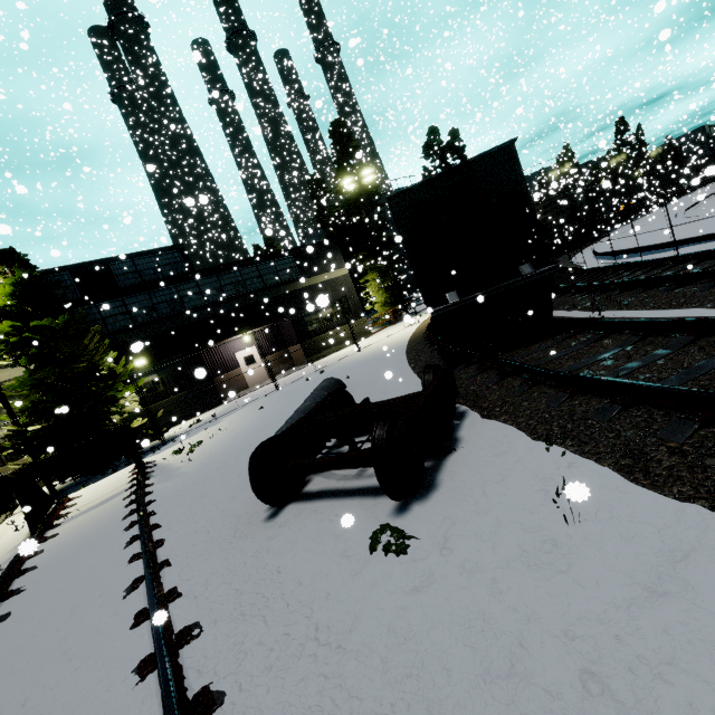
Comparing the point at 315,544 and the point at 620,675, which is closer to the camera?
the point at 620,675

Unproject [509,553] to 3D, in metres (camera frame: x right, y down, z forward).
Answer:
(1.23, 1.58, 2.88)

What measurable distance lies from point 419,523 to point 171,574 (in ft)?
10.1

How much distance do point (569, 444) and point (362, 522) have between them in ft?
8.15

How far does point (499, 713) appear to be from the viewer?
6.26 feet

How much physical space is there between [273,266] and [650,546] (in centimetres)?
2376

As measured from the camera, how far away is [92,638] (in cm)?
371

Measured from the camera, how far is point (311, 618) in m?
3.00

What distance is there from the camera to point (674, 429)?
11.0 feet

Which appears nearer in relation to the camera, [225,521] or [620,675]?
[620,675]

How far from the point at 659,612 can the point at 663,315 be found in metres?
6.89

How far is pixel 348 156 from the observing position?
113ft

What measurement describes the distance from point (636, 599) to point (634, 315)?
735 centimetres

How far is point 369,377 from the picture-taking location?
12227 millimetres

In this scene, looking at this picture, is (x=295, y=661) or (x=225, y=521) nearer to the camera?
(x=295, y=661)

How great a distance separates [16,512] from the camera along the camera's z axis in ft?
42.2

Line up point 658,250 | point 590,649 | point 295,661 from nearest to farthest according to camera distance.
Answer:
point 590,649, point 295,661, point 658,250

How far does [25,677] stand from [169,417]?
1721 cm

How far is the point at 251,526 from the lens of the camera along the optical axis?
197 inches

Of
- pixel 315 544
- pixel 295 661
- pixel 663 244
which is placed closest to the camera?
pixel 295 661

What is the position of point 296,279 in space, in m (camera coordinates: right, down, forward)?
(-4.16, -5.31, 24.44)

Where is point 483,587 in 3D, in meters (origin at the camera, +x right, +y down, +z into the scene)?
(0.94, 1.72, 2.68)

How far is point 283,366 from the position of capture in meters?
25.3
